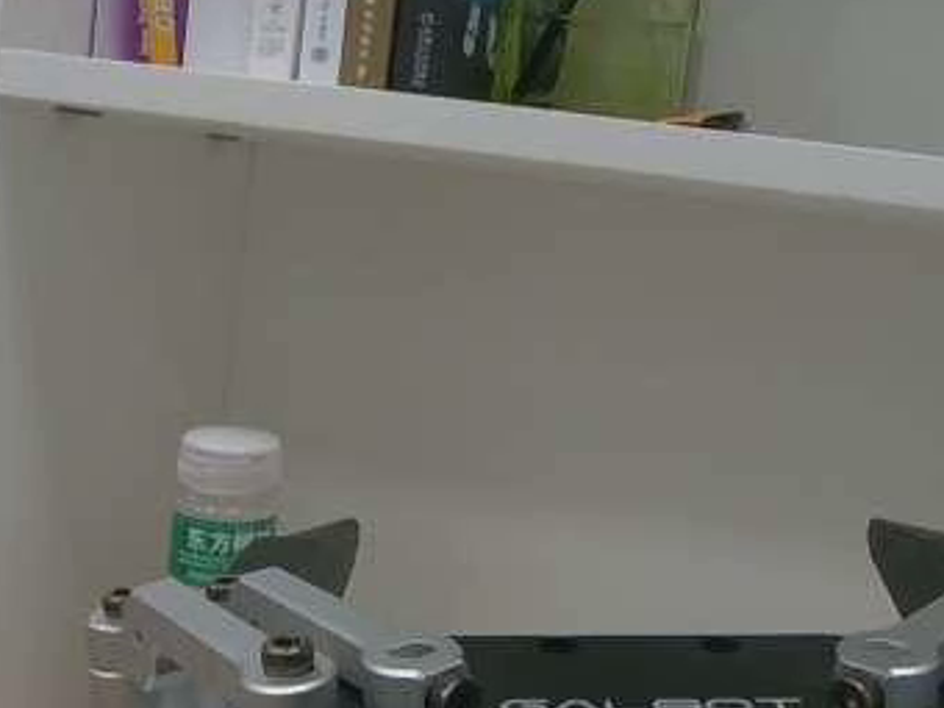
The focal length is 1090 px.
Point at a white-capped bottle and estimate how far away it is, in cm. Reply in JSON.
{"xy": [231, 467], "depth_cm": 43.0}
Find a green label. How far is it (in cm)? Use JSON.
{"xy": [206, 545], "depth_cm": 42.8}
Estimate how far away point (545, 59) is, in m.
0.50
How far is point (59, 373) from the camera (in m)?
0.48
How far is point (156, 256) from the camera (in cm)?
55.0
